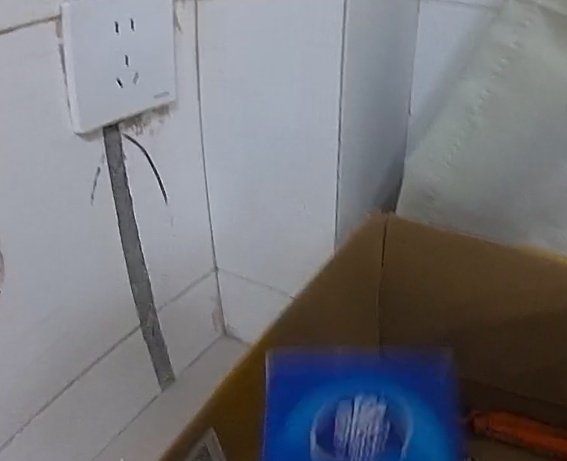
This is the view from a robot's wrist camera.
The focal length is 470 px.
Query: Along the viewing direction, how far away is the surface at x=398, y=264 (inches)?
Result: 12.7
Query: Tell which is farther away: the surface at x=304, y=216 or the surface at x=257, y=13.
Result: surface at x=304, y=216
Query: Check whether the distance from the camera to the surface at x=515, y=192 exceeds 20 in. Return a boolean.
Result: False
